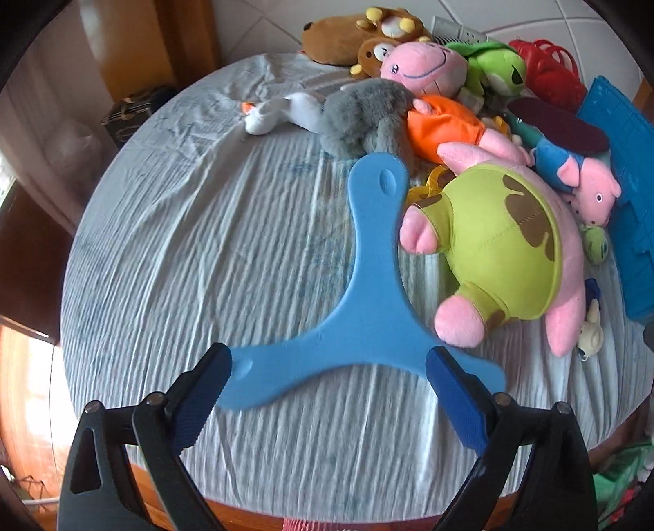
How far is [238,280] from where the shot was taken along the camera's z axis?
22.3 centimetres

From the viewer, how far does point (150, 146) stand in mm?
313

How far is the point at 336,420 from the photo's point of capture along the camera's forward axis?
7.01 inches

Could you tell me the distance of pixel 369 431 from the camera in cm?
17.4

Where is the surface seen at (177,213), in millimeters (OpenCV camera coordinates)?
(-177, -75, 253)

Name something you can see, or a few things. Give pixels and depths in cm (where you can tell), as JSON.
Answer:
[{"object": "blue three-armed boomerang", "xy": [368, 294], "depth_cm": 18.3}, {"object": "grey toy", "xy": [360, 119], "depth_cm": 24.2}, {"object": "brown bear", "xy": [368, 32]}]

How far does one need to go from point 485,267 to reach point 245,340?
0.647 ft

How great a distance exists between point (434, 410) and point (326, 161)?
0.955 ft

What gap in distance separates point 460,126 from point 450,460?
348 millimetres

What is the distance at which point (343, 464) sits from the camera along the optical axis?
0.16 m

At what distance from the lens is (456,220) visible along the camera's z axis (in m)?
0.17

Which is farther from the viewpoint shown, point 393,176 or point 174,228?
point 174,228

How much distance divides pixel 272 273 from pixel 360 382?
12.3 centimetres

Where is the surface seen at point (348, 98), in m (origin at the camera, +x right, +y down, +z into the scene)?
(0.024, -0.202, 0.233)

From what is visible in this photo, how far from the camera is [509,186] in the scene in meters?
0.14

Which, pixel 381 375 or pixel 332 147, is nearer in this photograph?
pixel 381 375

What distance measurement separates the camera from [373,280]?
0.601 feet
